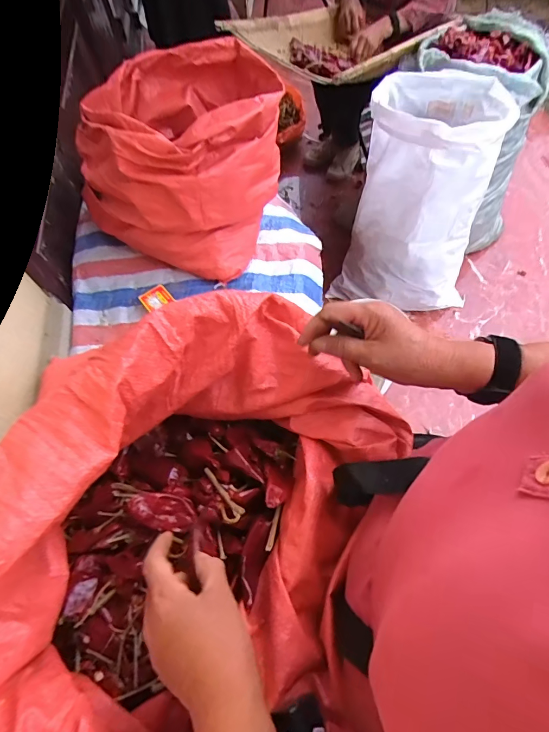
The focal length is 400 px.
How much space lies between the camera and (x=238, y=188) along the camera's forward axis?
2.776 ft

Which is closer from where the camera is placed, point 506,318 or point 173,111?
point 173,111

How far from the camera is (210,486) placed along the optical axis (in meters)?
0.432

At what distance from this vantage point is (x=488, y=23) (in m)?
1.178

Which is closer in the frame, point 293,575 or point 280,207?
point 293,575

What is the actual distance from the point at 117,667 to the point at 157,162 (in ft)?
2.590

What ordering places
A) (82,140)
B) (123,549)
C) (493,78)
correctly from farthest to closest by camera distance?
(493,78) → (82,140) → (123,549)

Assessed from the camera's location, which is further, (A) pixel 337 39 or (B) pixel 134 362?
(A) pixel 337 39

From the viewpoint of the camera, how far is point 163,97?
97.3cm

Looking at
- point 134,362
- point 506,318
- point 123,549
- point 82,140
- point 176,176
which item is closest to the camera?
point 134,362

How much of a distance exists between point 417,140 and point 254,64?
41.3cm

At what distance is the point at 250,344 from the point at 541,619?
0.330m

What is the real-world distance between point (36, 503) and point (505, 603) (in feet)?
1.046

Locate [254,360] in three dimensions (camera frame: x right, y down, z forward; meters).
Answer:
(-0.022, -0.006, 0.435)

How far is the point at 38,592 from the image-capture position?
0.405 meters

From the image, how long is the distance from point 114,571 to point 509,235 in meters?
1.793

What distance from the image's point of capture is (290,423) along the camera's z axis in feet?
1.473

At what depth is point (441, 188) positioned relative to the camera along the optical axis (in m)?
0.993

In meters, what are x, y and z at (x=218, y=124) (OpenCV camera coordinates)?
(-0.105, -0.453, 0.749)

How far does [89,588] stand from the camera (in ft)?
1.436

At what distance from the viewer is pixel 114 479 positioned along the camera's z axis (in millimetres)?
511

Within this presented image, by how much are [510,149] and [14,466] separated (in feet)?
4.847

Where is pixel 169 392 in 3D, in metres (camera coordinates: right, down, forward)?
(-0.114, 0.029, 0.433)
